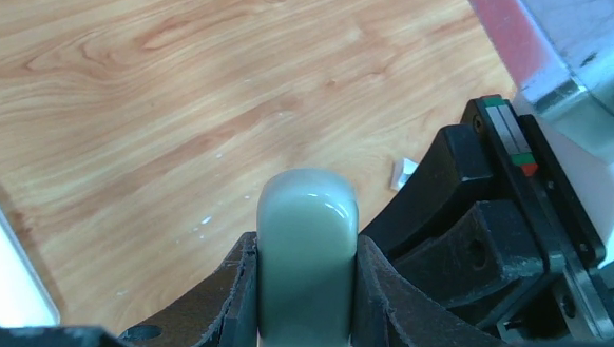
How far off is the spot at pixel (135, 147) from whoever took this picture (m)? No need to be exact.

Roughly 0.35 metres.

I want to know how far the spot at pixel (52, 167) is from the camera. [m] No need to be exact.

Roughly 0.32 metres.

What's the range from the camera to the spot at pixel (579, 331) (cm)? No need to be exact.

Roughly 12 centimetres.

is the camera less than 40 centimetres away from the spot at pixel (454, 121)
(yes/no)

No.

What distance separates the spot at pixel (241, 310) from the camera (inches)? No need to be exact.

Roughly 3 inches.

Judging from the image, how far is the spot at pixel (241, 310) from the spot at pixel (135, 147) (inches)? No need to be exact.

Roughly 12 inches.

